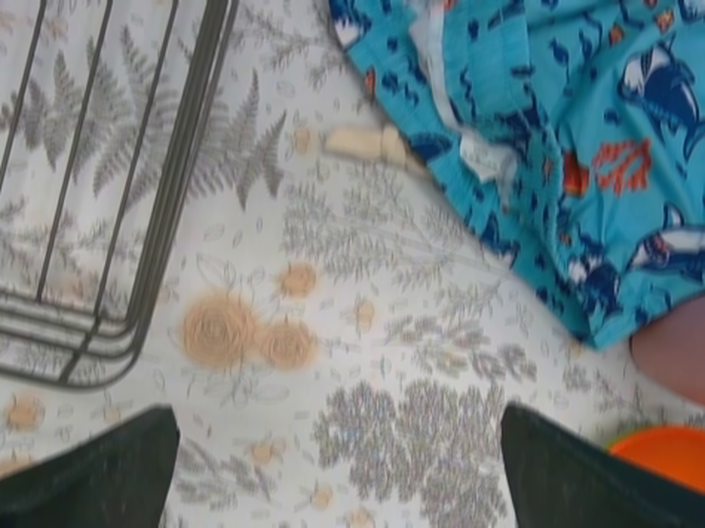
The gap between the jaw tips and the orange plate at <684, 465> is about thirty-four centimetres.
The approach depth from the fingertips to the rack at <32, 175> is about nineteen centimetres.
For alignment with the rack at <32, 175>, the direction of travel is left.
